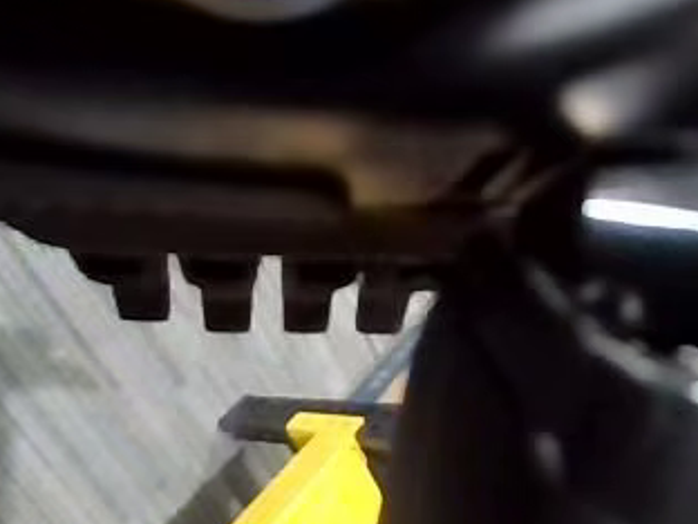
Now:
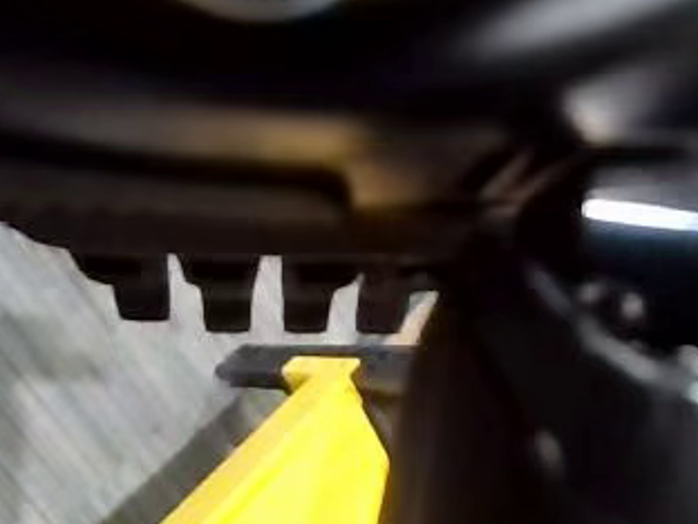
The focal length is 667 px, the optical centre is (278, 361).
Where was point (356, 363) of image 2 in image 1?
[360, 422]
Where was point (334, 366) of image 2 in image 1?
[338, 424]
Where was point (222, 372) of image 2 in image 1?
[225, 425]
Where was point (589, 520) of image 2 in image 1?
on the gripper
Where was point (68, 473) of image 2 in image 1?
out of view
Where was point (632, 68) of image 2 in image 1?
on the gripper
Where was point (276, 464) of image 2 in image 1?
out of view
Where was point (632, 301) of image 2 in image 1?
on the gripper
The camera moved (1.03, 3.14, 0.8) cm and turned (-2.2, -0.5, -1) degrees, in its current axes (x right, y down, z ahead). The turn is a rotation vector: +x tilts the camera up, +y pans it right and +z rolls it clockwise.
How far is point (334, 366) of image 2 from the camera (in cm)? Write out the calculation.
Same point in image 1: (338, 424)
Lens distortion: small
With the camera's turn undone = (338, 424) rotated by (2.2, 0.5, 1) degrees = (343, 399)
Disparity in y = 399 - 366 = 33 px
Pixels from centre = 399 - 361 = 38 px
Depth = (focal length · move down - pixels from centre · move ahead) / disparity = (667 · 3.14 - 38 · 0.8) / 33 = (2094.38 - 30.4) / 33 = 2063.98 / 33 = 62.5 cm
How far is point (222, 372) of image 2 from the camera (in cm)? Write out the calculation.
Same point in image 1: (225, 425)
Lens distortion: small
With the camera's turn undone = (225, 425) rotated by (2.2, 0.5, 1) degrees = (230, 398)
Disparity in y = 398 - 372 = 26 px
Pixels from centre = 398 - 361 = 37 px
Depth = (focal length · move down - pixels from centre · move ahead) / disparity = (667 · 3.14 - 37 · 0.8) / 26 = (2094.38 - 29.6) / 26 = 2064.78 / 26 = 79.4 cm
